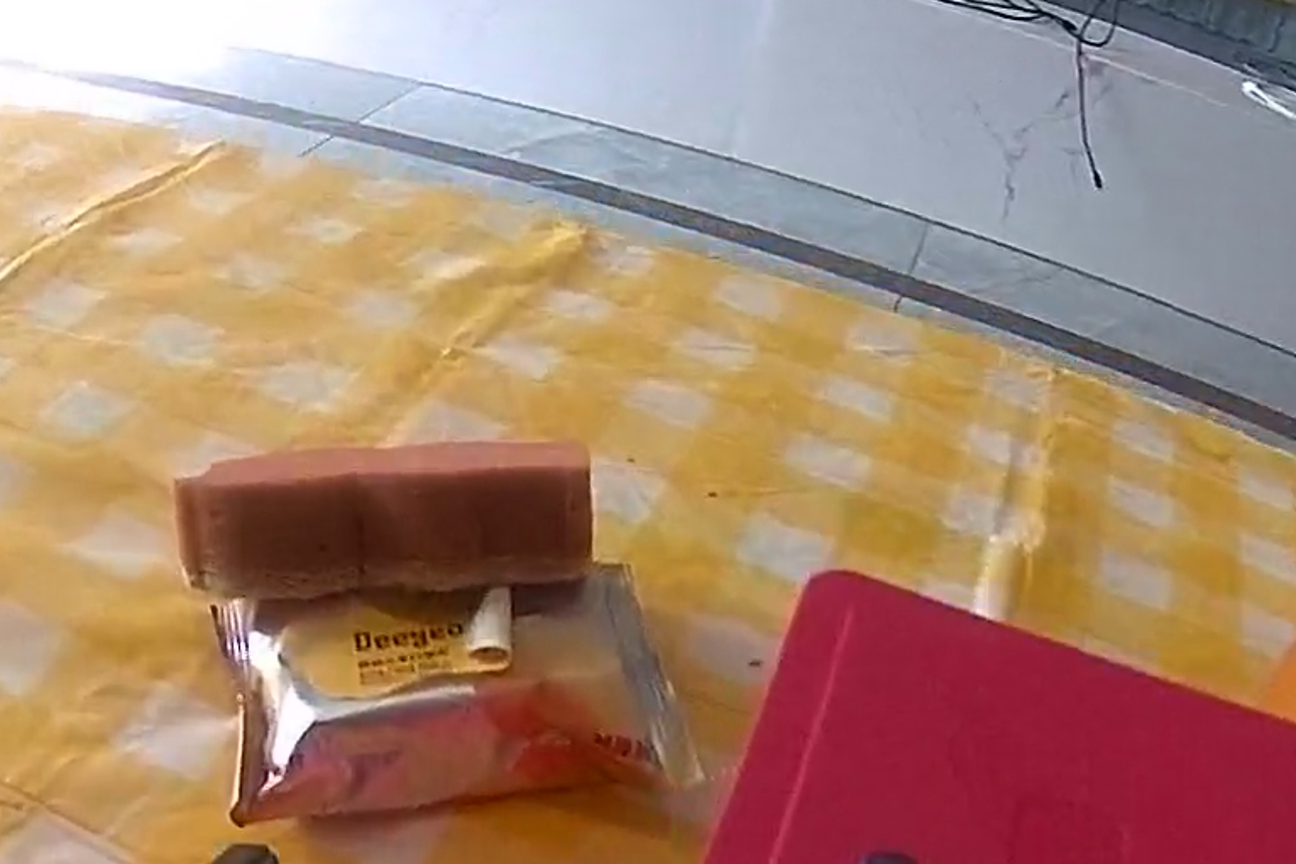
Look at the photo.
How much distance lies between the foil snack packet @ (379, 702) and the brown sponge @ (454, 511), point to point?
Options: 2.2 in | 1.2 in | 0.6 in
2.2 in

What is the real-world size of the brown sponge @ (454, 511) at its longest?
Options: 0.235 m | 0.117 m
0.117 m

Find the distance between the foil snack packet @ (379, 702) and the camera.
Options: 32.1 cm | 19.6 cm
32.1 cm

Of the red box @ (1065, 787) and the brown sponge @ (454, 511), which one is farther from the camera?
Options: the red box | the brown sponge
the brown sponge

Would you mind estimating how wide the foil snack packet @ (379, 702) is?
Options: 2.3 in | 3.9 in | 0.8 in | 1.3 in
2.3 in

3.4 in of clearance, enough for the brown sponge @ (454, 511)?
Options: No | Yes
Yes

